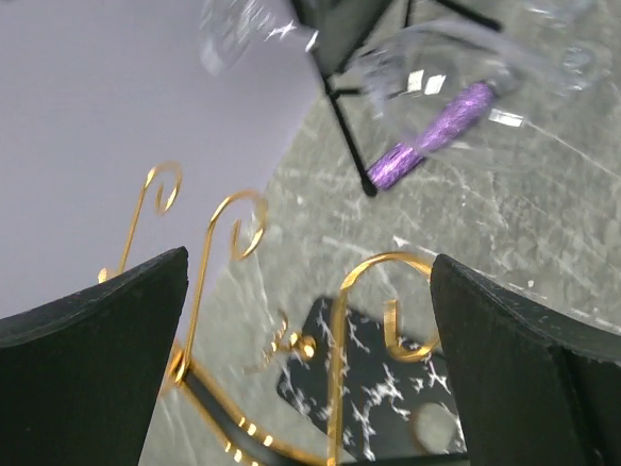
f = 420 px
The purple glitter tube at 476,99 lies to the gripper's right.
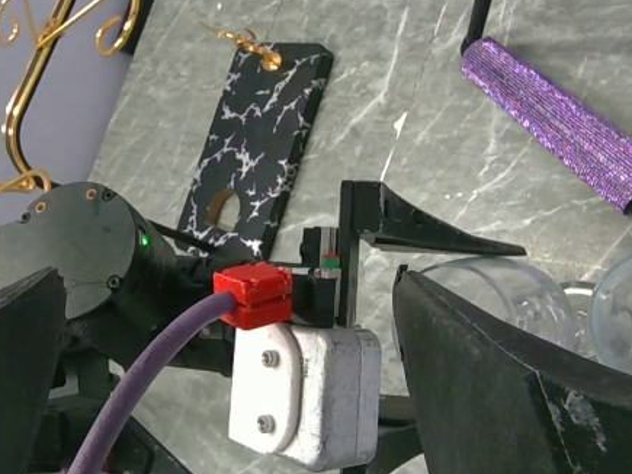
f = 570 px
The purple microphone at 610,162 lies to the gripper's right.
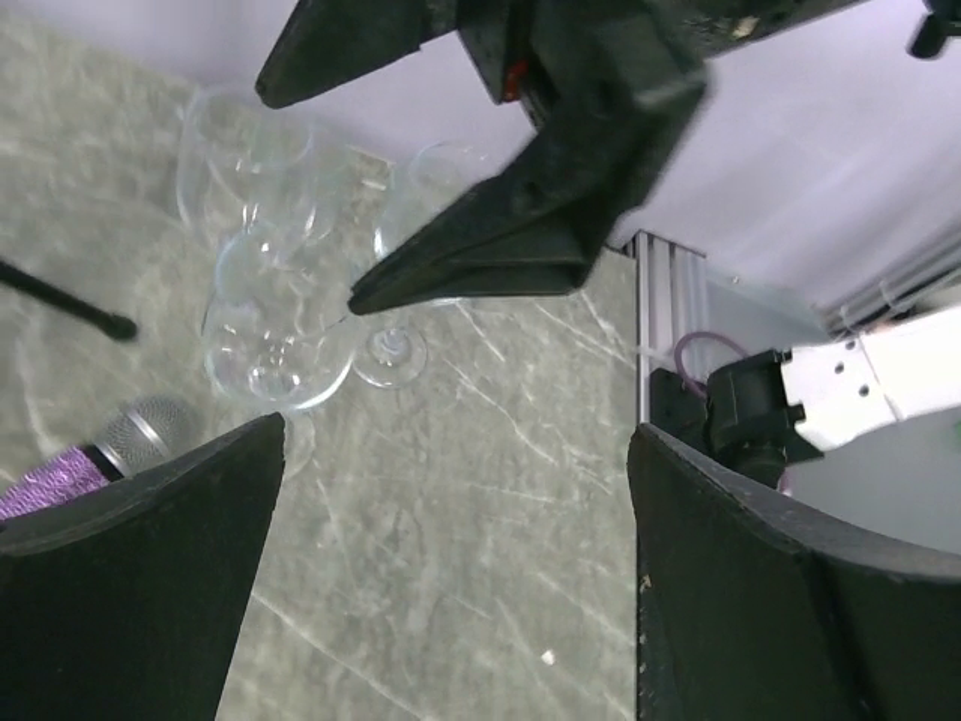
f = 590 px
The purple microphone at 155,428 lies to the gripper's left.
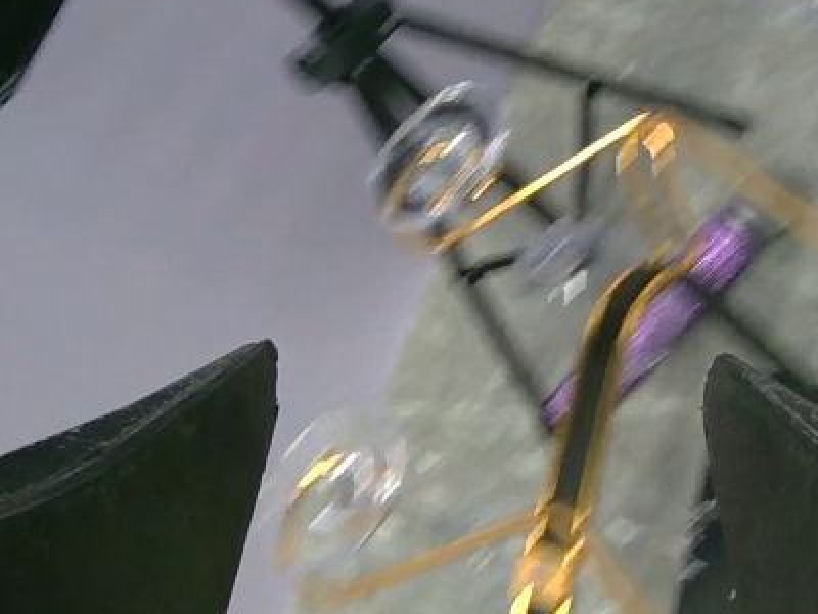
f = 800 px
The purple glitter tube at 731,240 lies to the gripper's right.
